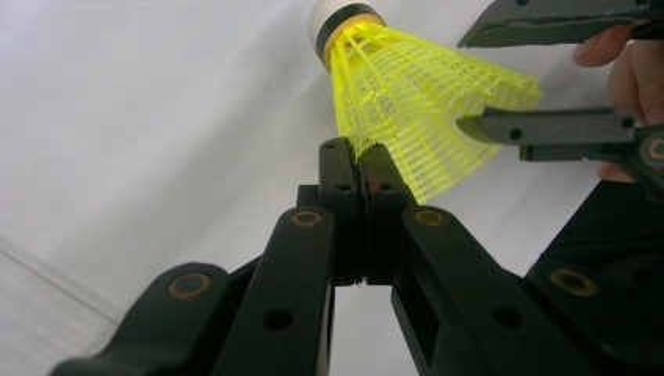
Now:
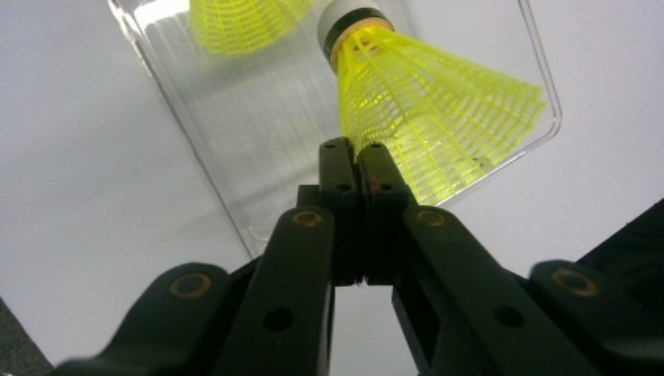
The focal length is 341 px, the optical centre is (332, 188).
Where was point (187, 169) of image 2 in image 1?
out of view
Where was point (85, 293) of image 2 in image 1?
out of view
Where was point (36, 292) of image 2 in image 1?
out of view
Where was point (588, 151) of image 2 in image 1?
hidden
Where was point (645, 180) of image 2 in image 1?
[513, 232]
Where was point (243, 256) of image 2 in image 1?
out of view
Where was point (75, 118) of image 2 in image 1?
out of view
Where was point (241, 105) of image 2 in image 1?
out of view
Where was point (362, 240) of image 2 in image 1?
on the gripper
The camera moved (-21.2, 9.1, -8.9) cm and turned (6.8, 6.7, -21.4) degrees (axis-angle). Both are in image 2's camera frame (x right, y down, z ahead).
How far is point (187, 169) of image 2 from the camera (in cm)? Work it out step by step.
In image 1: out of view, so can't triangulate
Depth by eye ~ 18.4 cm
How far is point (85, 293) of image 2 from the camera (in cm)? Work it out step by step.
In image 1: out of view, so can't triangulate
Depth by eye ~ 17.4 cm
